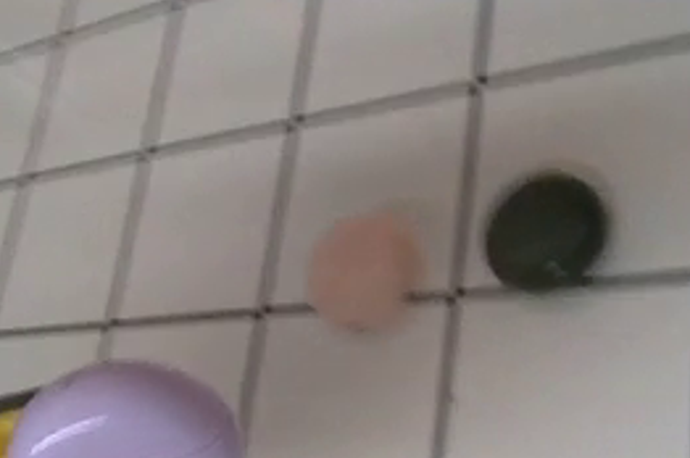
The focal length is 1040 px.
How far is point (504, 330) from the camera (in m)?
0.41
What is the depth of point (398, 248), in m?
0.44
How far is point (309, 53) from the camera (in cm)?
52.7
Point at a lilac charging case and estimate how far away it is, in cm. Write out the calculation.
Location: (125, 435)
Edge pixels: (10, 444), (239, 437)
Apparent span = √((239 - 10)² + (444 - 437)²) = 229 px
Physical span ≈ 4.6 cm
Distance = focal length · physical span / apparent span = 1040 · 4.6 / 229 = 20.9 cm
